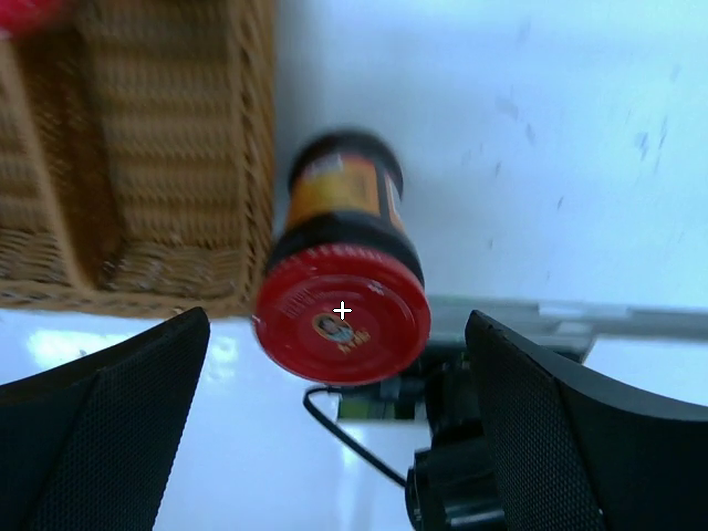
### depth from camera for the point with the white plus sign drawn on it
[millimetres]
Looks like 153 mm.

